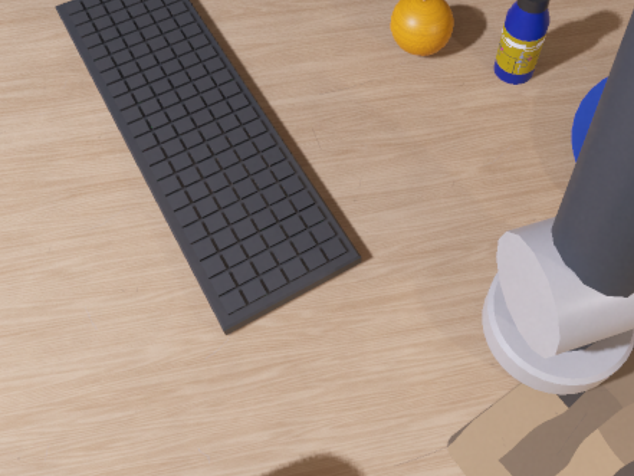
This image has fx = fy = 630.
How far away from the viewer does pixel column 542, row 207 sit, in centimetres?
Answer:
56.3 centimeters
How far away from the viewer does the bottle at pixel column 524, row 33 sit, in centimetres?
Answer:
57.6 centimeters
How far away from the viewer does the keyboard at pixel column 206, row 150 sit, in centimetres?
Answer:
59.9 centimeters
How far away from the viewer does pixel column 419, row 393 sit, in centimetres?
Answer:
49.2 centimeters
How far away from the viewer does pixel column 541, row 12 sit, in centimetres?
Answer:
56.0 centimeters
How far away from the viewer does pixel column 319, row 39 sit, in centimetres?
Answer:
68.2 centimeters
